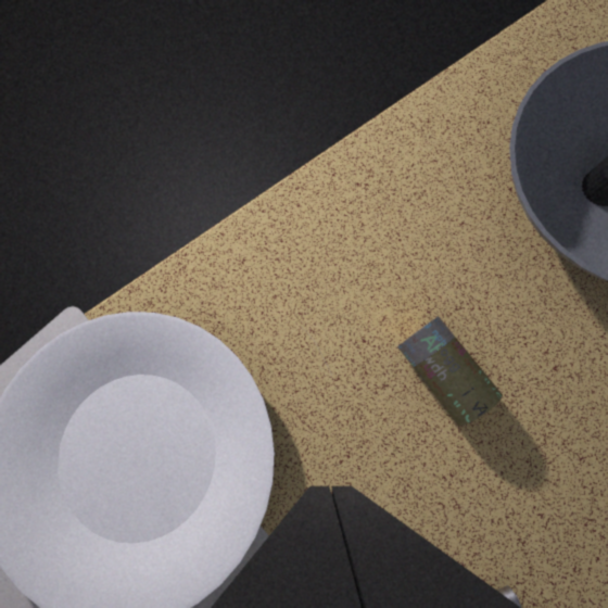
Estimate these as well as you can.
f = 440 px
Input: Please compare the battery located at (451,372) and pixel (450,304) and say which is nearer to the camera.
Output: the battery located at (451,372)
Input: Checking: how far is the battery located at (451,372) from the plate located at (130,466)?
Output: approximately 8.4 inches
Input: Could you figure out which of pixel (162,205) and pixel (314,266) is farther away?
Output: pixel (162,205)
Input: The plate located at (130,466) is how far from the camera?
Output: approximately 11.3 inches
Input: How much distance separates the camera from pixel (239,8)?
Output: approximately 44.4 inches
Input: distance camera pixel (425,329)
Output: approximately 10.5 inches
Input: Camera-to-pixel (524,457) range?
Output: approximately 11.0 inches
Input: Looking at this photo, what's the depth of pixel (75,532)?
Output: approximately 10.9 inches
